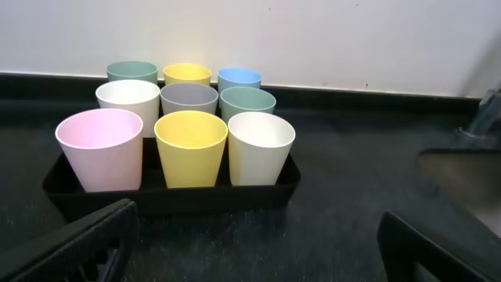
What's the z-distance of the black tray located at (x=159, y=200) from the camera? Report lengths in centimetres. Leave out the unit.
25.8
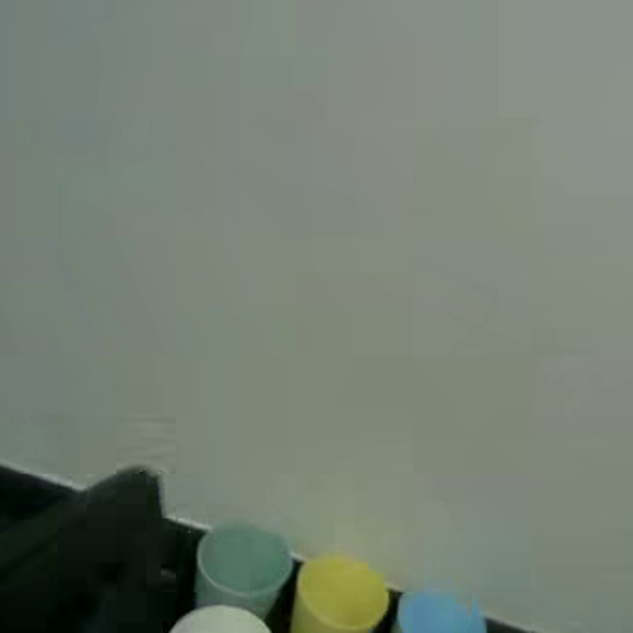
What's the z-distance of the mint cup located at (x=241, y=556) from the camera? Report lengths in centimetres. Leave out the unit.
50.0
